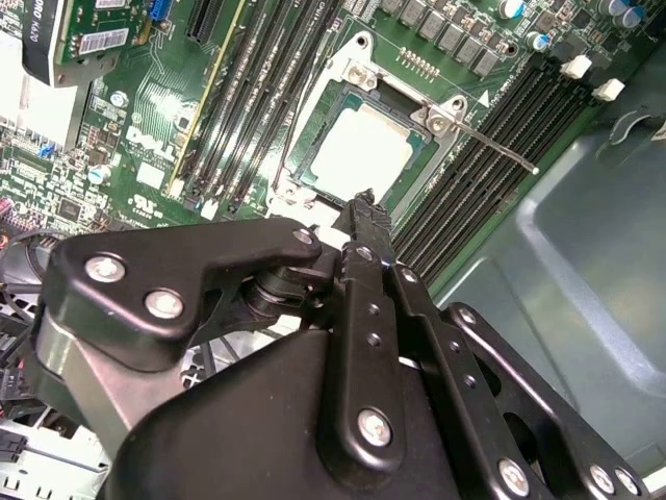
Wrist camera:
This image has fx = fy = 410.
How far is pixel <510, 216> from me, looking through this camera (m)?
0.234 meters
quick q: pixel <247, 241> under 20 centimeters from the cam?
yes
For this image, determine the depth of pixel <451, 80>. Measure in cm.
19.8 centimeters
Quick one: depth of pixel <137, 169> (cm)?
22.7 centimeters
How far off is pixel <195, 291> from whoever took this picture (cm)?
7.6 centimeters
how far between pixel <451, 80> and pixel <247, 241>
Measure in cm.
14.9 centimeters
